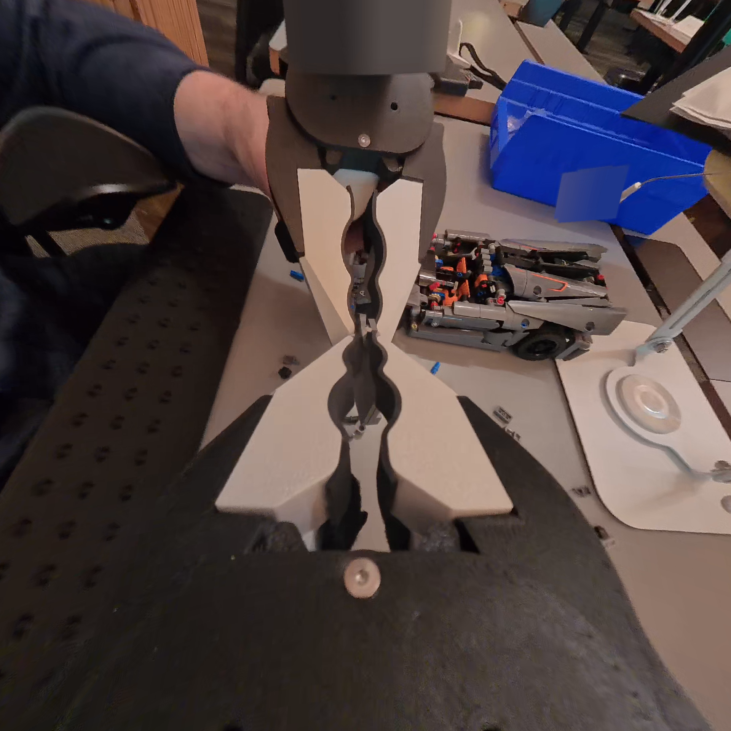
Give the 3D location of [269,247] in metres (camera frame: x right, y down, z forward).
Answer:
(-0.107, -0.132, 0.343)

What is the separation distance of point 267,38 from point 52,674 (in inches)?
56.37

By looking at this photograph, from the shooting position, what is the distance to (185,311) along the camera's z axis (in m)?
0.26

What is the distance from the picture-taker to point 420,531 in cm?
7.2

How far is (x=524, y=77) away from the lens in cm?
50.8

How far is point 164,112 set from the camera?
0.24 m

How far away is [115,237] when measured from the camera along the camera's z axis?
1126mm

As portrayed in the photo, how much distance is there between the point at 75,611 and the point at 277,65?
768 millimetres

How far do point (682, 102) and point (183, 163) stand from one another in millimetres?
442

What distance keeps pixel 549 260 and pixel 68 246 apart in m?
1.51

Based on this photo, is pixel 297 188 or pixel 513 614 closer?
pixel 513 614

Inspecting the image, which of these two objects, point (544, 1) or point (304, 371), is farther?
point (544, 1)

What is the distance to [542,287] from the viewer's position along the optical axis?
28.1 cm

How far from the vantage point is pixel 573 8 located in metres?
1.15

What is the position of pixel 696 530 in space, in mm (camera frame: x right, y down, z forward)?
(275, 138, 255)

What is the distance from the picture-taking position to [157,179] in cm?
24.6

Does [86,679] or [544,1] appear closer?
[86,679]
